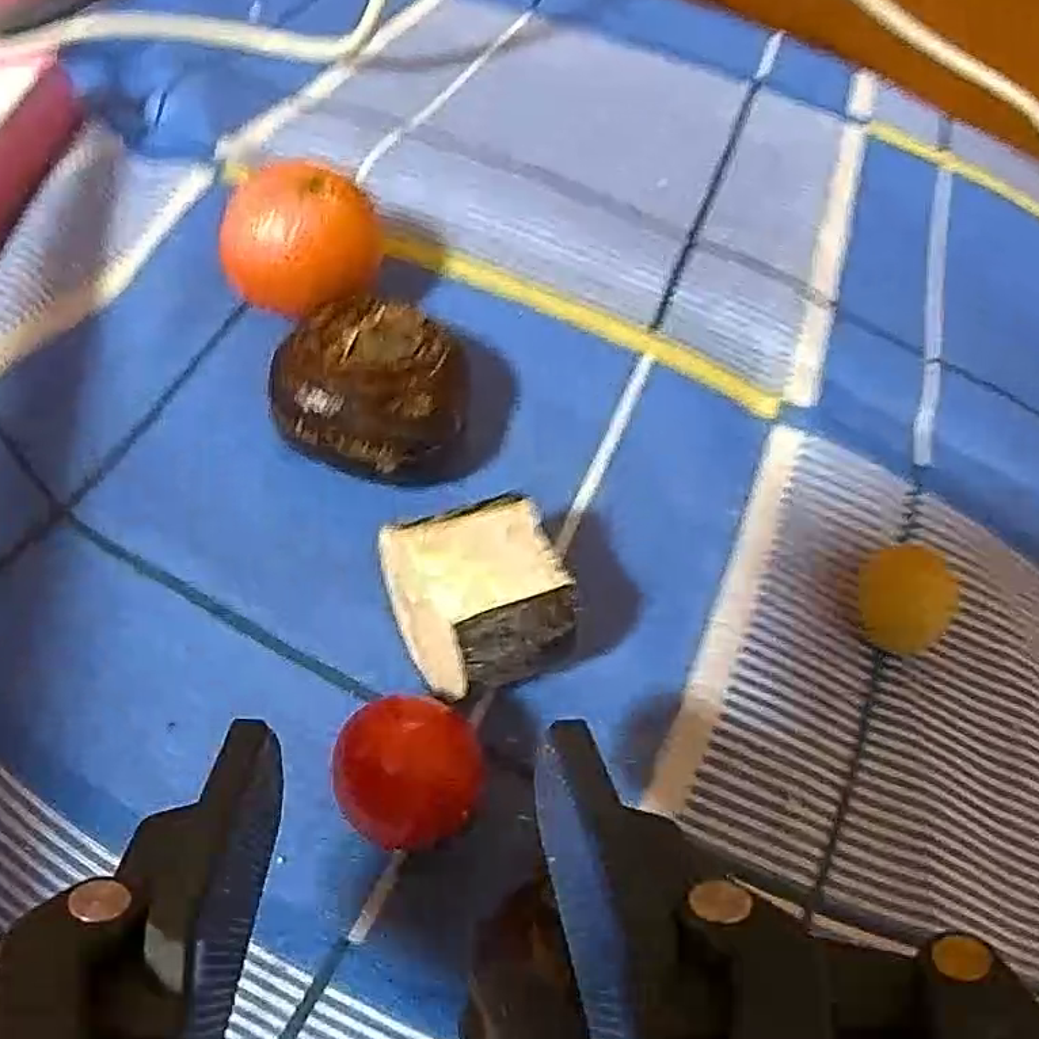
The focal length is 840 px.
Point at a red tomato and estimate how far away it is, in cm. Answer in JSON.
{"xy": [406, 757], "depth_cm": 13.0}
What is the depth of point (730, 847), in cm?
14.2
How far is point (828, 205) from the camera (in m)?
0.23
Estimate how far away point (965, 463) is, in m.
0.18
